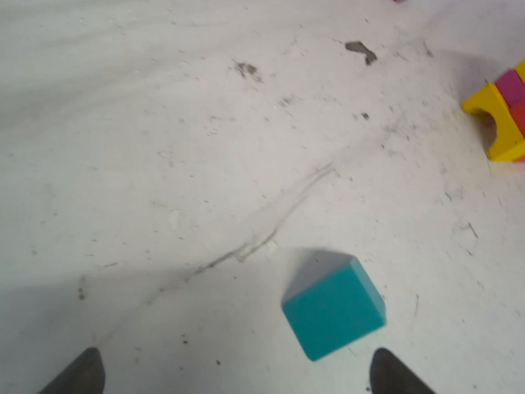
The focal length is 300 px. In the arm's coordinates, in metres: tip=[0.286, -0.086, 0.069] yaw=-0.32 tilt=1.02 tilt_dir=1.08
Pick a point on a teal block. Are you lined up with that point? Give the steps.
Teal block: pixel (336, 311)
Spot straight below the gripper: (207, 375)
Offset right in the image ≈ 0.058 m
Offset up in the image ≈ 0.025 m
Image right, in the arm's axes = (cos(yaw), sin(yaw)) = (cos(-0.32), sin(-0.32)) = (0.949, -0.315)
Image up, in the arm's axes = (-sin(yaw), cos(yaw)) = (0.315, 0.949)
Move = offset right × image right + offset up × image up = 0.058 × (0.949, -0.315) + 0.025 × (0.315, 0.949) = (0.063, 0.005) m
New position = tip + move = (0.286, -0.086) + (0.063, 0.005) = (0.349, -0.081) m
Distance to move = √(0.063² + 0.005²) = 0.063 m
Lined up (within 0.02 m)? 0.063 ≥ 0.02, so no
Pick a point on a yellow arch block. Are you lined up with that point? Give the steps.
Yellow arch block: pixel (513, 146)
Spot straight below the gripper: (207, 375)
Offset right in the image ≈ 0.238 m
Offset up in the image ≈ 0.149 m
Image right, in the arm's axes = (cos(yaw), sin(yaw)) = (cos(-0.32), sin(-0.32)) = (0.949, -0.315)
Image up, in the arm's axes = (-sin(yaw), cos(yaw)) = (0.315, 0.949)
Move = offset right × image right + offset up × image up = 0.238 × (0.949, -0.315) + 0.149 × (0.315, 0.949) = (0.273, 0.066) m
New position = tip + move = (0.286, -0.086) + (0.273, 0.066) = (0.559, -0.020) m
Distance to move = √(0.273² + 0.066²) = 0.281 m
Lined up (within 0.02 m)? 0.281 ≥ 0.02, so no
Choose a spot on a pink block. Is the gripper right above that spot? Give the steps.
Pink block: pixel (513, 90)
Spot straight below the gripper: (207, 375)
Offset right in the image ≈ 0.232 m
Offset up in the image ≈ 0.186 m
Image right, in the arm's axes = (cos(yaw), sin(yaw)) = (cos(-0.32), sin(-0.32)) = (0.949, -0.315)
Image up, in the arm's axes = (-sin(yaw), cos(yaw)) = (0.315, 0.949)
Move = offset right × image right + offset up × image up = 0.232 × (0.949, -0.315) + 0.186 × (0.315, 0.949) = (0.279, 0.103) m
New position = tip + move = (0.286, -0.086) + (0.279, 0.103) = (0.565, 0.017) m
Distance to move = √(0.279² + 0.103²) = 0.297 m
Lined up (within 0.02 m)? 0.297 ≥ 0.02, so no
